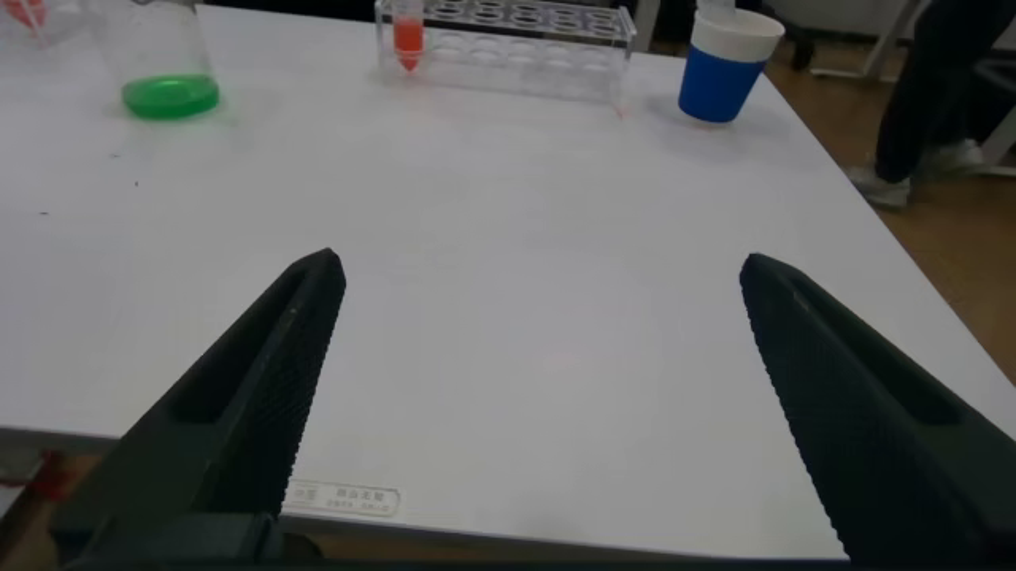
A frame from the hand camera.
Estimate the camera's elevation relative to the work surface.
22 centimetres
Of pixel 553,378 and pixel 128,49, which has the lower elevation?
pixel 553,378
